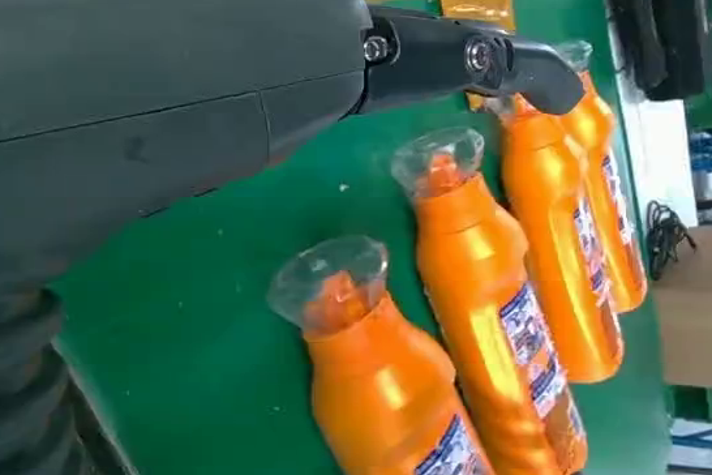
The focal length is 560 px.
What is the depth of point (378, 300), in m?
0.280
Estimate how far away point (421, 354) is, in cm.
29.4
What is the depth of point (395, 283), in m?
0.371
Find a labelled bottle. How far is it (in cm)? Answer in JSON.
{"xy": [387, 405], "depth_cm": 27.8}
